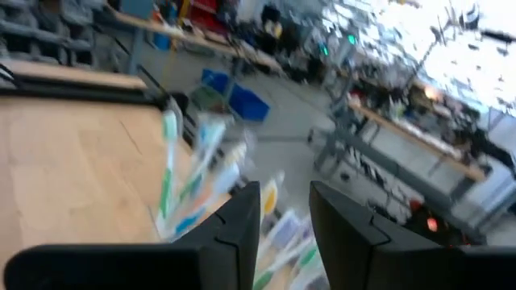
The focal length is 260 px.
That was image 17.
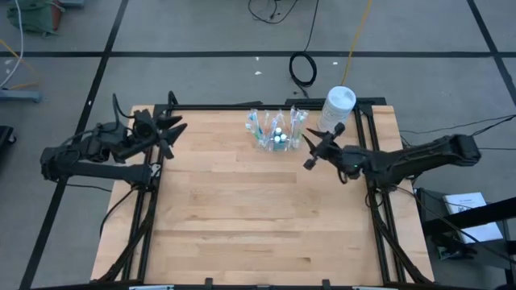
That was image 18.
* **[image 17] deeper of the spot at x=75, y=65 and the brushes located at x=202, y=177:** spot at x=75, y=65
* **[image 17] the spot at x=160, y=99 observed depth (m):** 0.68
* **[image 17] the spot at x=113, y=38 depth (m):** 3.00
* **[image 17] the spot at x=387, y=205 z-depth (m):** 2.60
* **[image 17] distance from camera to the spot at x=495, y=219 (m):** 2.39
